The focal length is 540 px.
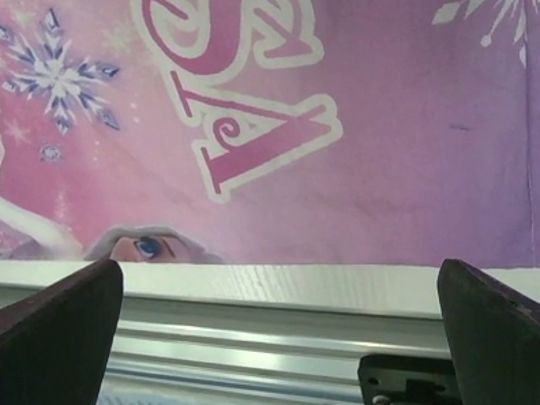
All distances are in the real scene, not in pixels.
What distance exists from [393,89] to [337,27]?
3.4 cm

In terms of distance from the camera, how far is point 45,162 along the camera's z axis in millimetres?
302

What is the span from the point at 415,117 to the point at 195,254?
0.151 metres

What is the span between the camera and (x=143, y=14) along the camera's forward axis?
225mm

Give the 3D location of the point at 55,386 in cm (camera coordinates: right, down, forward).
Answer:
(-4.3, 3.7, 10.8)

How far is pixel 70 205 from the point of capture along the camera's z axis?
0.319 metres

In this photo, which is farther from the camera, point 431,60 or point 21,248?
point 21,248

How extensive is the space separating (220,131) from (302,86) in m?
0.049

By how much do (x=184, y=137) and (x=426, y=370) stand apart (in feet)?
0.651

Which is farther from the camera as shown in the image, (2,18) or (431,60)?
(2,18)

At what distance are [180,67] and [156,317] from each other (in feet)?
0.664

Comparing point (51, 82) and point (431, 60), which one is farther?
point (51, 82)

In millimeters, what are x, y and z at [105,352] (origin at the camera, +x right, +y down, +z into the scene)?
(-42, 38, 138)

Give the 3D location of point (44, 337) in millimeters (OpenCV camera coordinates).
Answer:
(-43, 26, 104)

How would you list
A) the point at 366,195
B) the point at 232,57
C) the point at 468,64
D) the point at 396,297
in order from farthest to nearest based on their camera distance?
the point at 396,297 → the point at 366,195 → the point at 232,57 → the point at 468,64

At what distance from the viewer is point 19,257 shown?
0.371 m

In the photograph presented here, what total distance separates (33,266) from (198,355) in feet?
0.432

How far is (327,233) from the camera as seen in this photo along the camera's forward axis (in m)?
0.271

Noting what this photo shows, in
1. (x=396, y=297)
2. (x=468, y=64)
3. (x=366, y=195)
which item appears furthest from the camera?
(x=396, y=297)

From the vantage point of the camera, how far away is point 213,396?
417 millimetres

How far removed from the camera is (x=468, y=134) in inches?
8.45

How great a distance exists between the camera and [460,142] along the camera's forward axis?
219 millimetres

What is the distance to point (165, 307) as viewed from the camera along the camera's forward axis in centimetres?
36.6
